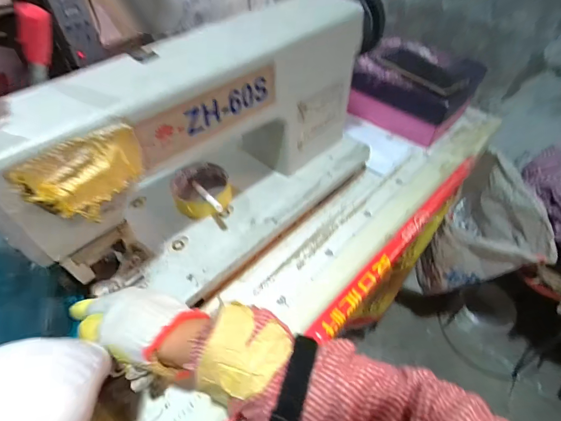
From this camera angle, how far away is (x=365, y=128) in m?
0.679

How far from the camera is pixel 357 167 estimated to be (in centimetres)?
54.1

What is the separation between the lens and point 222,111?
13.14 inches

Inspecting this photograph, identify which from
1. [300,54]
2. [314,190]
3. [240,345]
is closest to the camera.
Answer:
[240,345]

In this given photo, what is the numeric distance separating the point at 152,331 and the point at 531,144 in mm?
1143

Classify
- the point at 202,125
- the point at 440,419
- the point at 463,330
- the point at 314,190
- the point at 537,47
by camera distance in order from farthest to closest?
the point at 463,330
the point at 537,47
the point at 314,190
the point at 202,125
the point at 440,419

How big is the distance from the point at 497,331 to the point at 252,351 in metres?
1.193

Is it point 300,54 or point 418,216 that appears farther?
point 418,216

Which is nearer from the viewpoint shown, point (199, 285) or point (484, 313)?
point (199, 285)

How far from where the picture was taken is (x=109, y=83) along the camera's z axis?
278 mm

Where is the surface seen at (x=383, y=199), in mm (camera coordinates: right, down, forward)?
(173, -19, 543)

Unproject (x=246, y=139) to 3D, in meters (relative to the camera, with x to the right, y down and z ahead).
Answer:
(-0.055, -0.115, 0.523)

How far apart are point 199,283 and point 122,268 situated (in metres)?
0.098

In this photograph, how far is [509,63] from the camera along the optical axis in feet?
2.933

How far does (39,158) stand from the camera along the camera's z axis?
0.763 ft

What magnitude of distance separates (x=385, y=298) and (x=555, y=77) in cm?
74.4

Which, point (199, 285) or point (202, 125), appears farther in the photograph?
point (199, 285)

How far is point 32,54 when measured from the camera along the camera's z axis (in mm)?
263

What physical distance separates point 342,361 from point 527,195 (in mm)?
705

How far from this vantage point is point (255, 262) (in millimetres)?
453

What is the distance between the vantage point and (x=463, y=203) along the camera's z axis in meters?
0.935

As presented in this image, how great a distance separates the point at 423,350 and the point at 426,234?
0.648 meters

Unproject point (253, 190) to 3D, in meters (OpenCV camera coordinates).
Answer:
(-0.040, -0.029, 0.476)
